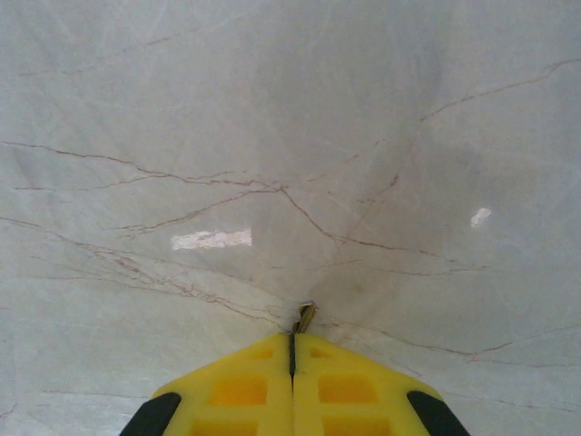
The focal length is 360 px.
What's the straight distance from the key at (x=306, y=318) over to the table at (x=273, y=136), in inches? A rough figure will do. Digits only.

2

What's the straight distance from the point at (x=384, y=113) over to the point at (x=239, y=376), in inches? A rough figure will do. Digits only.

2

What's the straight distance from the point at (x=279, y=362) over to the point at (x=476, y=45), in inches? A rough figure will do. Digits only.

3

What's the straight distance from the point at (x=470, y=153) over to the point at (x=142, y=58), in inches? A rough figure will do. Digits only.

3

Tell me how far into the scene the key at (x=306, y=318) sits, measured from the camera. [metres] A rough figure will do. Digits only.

0.09

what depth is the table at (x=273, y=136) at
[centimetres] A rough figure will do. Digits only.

7

